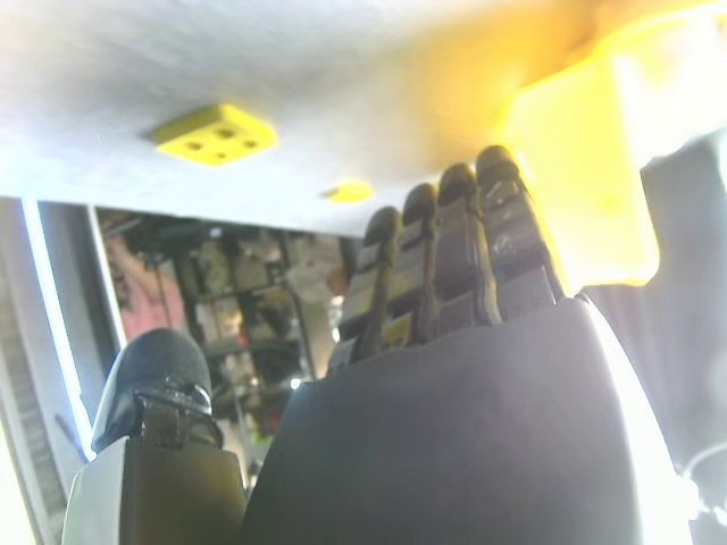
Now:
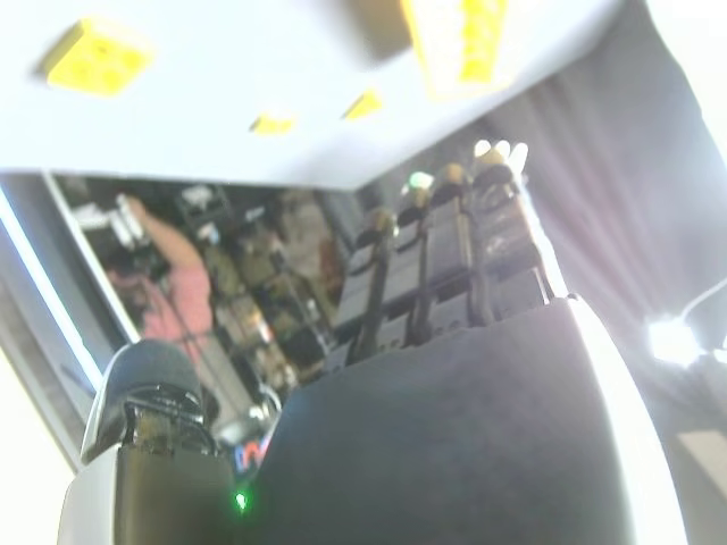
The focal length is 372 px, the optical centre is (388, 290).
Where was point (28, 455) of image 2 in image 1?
out of view
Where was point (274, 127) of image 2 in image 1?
[347, 191]
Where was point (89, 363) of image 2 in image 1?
[70, 379]
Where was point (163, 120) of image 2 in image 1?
[254, 176]
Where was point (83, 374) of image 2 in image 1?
[61, 390]
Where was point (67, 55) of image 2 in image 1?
[209, 125]
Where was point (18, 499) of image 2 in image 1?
out of view
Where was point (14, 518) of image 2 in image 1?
out of view
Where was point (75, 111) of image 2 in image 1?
[177, 160]
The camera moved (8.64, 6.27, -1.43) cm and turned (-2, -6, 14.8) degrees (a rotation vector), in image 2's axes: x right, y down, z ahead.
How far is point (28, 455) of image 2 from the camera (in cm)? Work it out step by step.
Same point in image 1: out of view, so can't triangulate
Depth: about 33.9 cm
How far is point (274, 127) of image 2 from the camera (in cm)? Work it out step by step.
Same point in image 1: (347, 191)
Lens distortion: small
Corrected for the turn = (347, 191) rotated by (2, 6, -14.8) degrees = (360, 187)
Shift in x = 360 - 274 = 86 px
Pixels from centre = 360 - 388 = -28 px
Depth = (focal length * move right - pixels from centre * move ahead) / shift = (372 * 8.64 - (-28) * (-1.43)) / 86 = (3214.08 - 40.04) / 86 = 3174.04 / 86 = 36.9 cm
